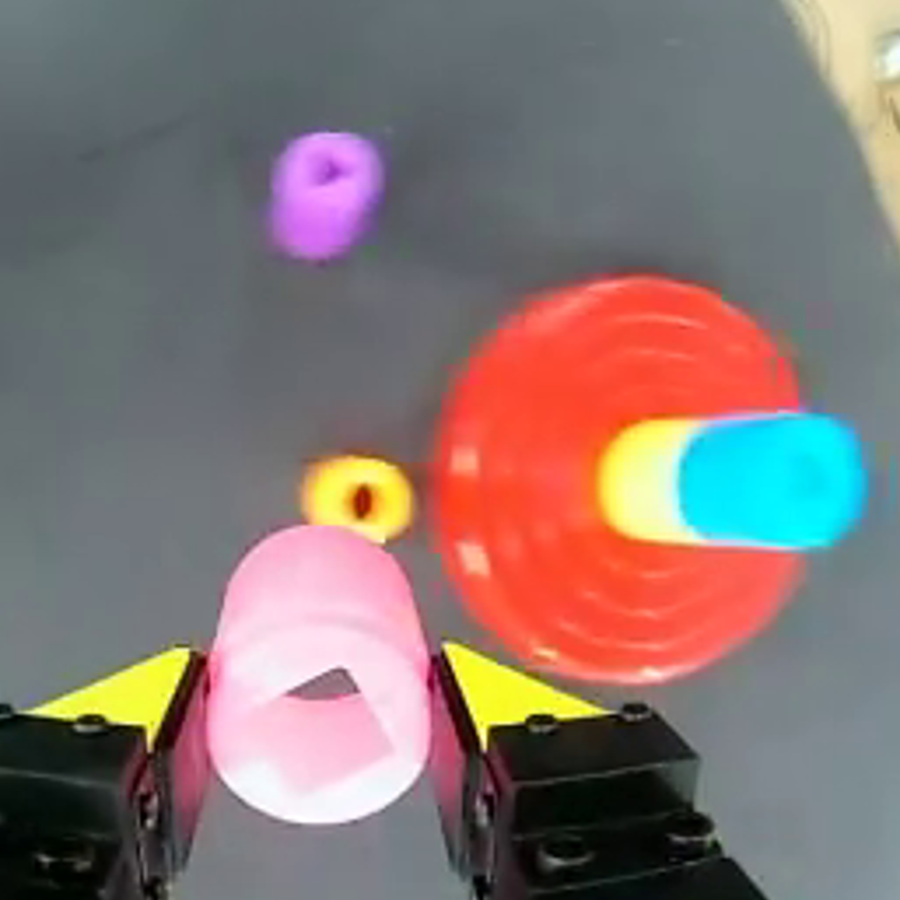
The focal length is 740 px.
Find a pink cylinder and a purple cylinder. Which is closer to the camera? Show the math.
Pink cylinder: at (309, 744), depth ~ 9.6 cm
Purple cylinder: at (327, 183), depth ~ 25.2 cm
Comparison: 9.6 < 25.2
Closer to the camera: pink cylinder
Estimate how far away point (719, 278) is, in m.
0.307
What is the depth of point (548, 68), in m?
0.313
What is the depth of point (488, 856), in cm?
7.4
